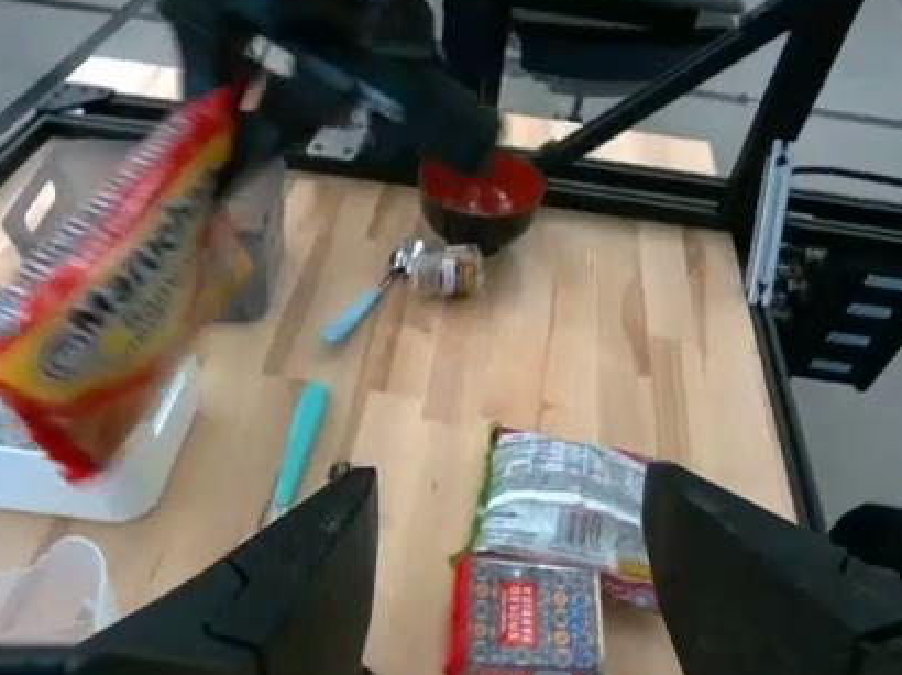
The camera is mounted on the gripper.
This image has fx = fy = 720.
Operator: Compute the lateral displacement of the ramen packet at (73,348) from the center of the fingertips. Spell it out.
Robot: Left by thirteen centimetres.
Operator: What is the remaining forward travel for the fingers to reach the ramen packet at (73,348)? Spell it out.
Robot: Eleven centimetres.
